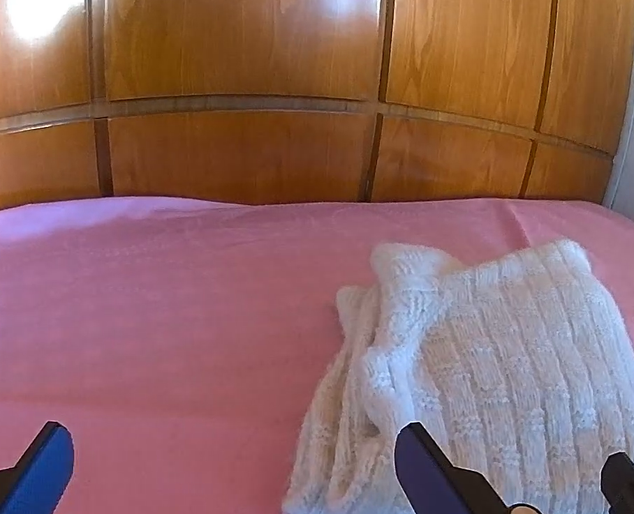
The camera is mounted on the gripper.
(1) I'd like the distance from the camera to the point at (594, 422). Use m. Number only.
Solution: 0.171
(2) Looking at this photo, is the point at (352, 2) farther from the camera than the point at (156, 484)?
Solution: yes
(3) Range to the point at (498, 68), in m? Number only.
Solution: 0.596
(4) camera to the point at (142, 380) distance pls
Use m. Number only.
Solution: 0.279
